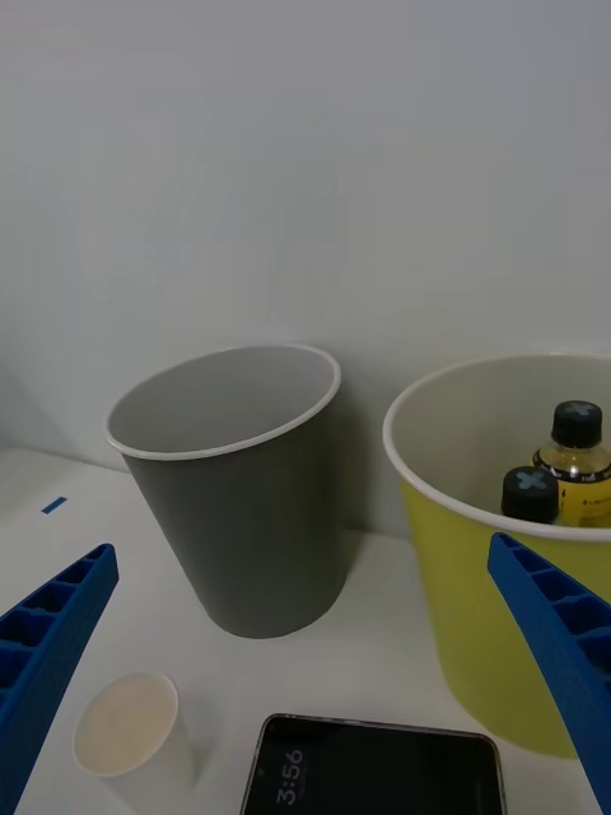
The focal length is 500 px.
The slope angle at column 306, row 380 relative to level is 71 degrees.
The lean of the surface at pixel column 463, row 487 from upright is 12 degrees.
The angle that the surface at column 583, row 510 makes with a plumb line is 17 degrees.
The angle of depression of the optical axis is 27 degrees.
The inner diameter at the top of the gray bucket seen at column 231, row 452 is 20 centimetres.
